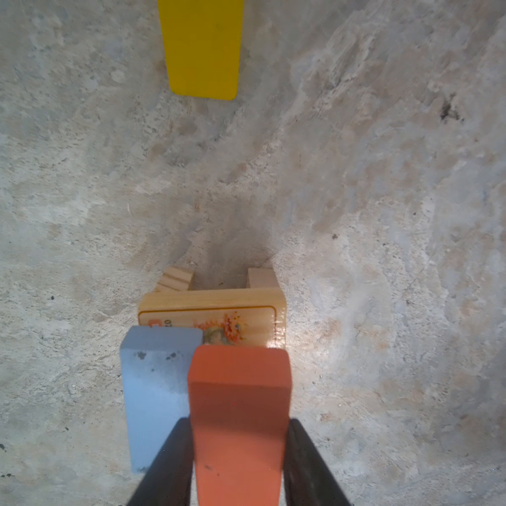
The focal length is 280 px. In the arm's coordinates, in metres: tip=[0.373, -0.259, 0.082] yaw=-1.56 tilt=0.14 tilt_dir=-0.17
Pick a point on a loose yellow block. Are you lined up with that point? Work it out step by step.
Loose yellow block: pixel (201, 47)
Spot straight below the gripper: (233, 433)
Error right in the picture ~ -0.012 m
Error up in the picture ~ 0.119 m
Picture right, in the arm's axes = (cos(yaw), sin(yaw)) = (cos(-1.56), sin(-1.56)) = (0.011, -1.000)
Picture up, in the arm's axes = (-sin(yaw), cos(yaw)) = (1.000, 0.011)
Move = error right * picture right + error up * picture up = -0.012 * (0.011, -1.000) + 0.119 * (1.000, 0.011) = (0.119, 0.013) m
Goal = tip + move = (0.373, -0.259) + (0.119, 0.013) = (0.492, -0.246) m
Distance to move = sqrt(0.119**2 + 0.013**2) = 0.120 m
Lined up (within 0.02 m)? 0.120 >= 0.02, so no
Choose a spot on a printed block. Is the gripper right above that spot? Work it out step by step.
Printed block: pixel (213, 317)
Spot straight below the gripper: (233, 433)
Error right in the picture ~ -0.008 m
Error up in the picture ~ 0.025 m
Picture right, in the arm's axes = (cos(yaw), sin(yaw)) = (cos(-1.56), sin(-1.56)) = (0.011, -1.000)
Picture up, in the arm's axes = (-sin(yaw), cos(yaw)) = (1.000, 0.011)
Move = error right * picture right + error up * picture up = -0.008 * (0.011, -1.000) + 0.025 * (1.000, 0.011) = (0.025, 0.008) m
Goal = tip + move = (0.373, -0.259) + (0.025, 0.008) = (0.398, -0.251) m
Distance to move = sqrt(0.025**2 + 0.008**2) = 0.026 m
Lined up (within 0.02 m)? 0.026 >= 0.02, so no
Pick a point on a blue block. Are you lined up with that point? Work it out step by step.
Blue block: pixel (154, 394)
Spot straight below the gripper: (233, 433)
Error right in the picture ~ -0.030 m
Error up in the picture ~ 0.003 m
Picture right, in the arm's axes = (cos(yaw), sin(yaw)) = (cos(-1.56), sin(-1.56)) = (0.011, -1.000)
Picture up, in the arm's axes = (-sin(yaw), cos(yaw)) = (1.000, 0.011)
Move = error right * picture right + error up * picture up = -0.030 * (0.011, -1.000) + 0.003 * (1.000, 0.011) = (0.003, 0.030) m
Goal = tip + move = (0.373, -0.259) + (0.003, 0.030) = (0.376, -0.229) m
Distance to move = sqrt(0.003**2 + 0.030**2) = 0.030 m
Lined up (within 0.02 m)? 0.030 >= 0.02, so no
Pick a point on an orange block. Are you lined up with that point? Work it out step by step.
Orange block: pixel (238, 385)
Spot straight below the gripper: (233, 433)
Error right in the picture ~ 0.000 m
Error up in the picture ~ 0.027 m
Picture right, in the arm's axes = (cos(yaw), sin(yaw)) = (cos(-1.56), sin(-1.56)) = (0.011, -1.000)
Picture up, in the arm's axes = (-sin(yaw), cos(yaw)) = (1.000, 0.011)
Move = error right * picture right + error up * picture up = 0.000 * (0.011, -1.000) + 0.027 * (1.000, 0.011) = (0.027, 0.000) m
Goal = tip + move = (0.373, -0.259) + (0.027, 0.000) = (0.400, -0.259) m
Distance to move = sqrt(0.027**2 + 0.000**2) = 0.027 m
Lined up (within 0.02 m)? 0.027 >= 0.02, so no
